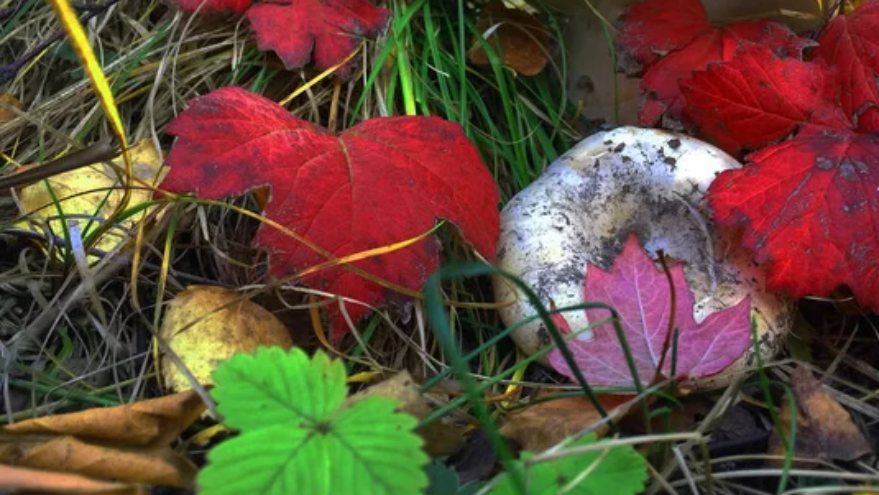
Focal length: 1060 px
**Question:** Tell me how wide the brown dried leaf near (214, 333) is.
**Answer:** about 2.7 cm

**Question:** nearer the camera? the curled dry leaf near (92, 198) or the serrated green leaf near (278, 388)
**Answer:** the serrated green leaf

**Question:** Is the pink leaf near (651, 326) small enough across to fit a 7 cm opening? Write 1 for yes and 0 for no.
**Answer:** 1

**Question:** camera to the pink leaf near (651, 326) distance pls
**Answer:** about 23.9 cm

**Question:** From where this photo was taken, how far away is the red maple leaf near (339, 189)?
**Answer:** about 24.9 cm

